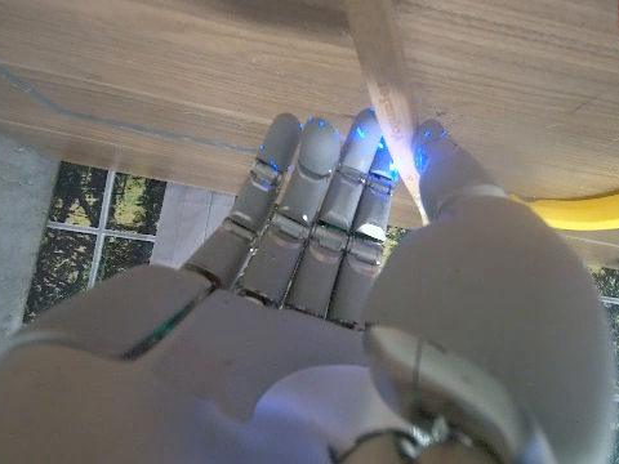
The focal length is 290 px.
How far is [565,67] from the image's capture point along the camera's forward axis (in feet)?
0.549

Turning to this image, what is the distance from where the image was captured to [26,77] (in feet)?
1.169

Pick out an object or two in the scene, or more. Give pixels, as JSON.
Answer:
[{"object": "toothbrush", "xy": [384, 92]}]

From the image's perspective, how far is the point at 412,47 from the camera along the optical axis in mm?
184

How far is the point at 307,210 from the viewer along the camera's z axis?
0.120 meters

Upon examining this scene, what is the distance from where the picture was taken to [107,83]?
32.3cm

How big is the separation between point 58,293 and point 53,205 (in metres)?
0.171

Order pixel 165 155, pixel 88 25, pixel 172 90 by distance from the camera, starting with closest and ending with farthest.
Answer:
pixel 88 25
pixel 172 90
pixel 165 155

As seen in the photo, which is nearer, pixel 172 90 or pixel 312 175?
pixel 312 175

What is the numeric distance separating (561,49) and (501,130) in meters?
0.085

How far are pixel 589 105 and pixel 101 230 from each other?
811 mm

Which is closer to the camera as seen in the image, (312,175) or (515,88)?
(312,175)

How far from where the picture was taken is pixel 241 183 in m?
0.565

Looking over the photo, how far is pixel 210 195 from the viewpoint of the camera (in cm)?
66.9

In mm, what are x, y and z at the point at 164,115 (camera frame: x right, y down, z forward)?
(-164, -124, 362)

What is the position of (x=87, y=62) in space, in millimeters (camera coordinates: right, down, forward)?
(-200, -143, 298)

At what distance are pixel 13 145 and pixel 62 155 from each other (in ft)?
0.214

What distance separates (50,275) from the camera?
2.195 ft
